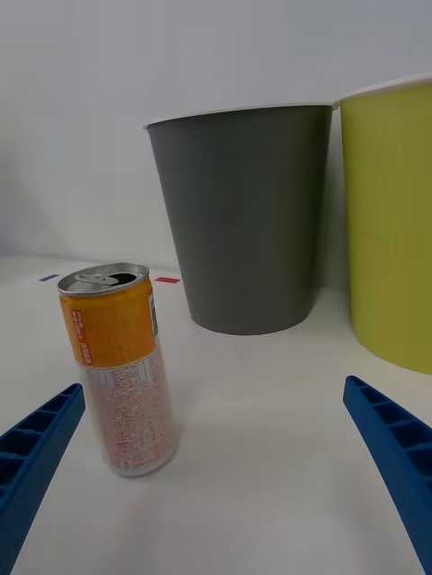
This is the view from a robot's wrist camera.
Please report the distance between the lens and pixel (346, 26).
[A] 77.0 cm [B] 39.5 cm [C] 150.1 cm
B
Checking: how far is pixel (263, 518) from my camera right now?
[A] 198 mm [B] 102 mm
A
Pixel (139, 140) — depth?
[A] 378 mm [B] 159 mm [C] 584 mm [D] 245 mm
C
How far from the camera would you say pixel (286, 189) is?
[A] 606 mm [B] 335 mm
B
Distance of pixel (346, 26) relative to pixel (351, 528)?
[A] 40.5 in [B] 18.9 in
B
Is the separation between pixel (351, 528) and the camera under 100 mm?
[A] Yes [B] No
B
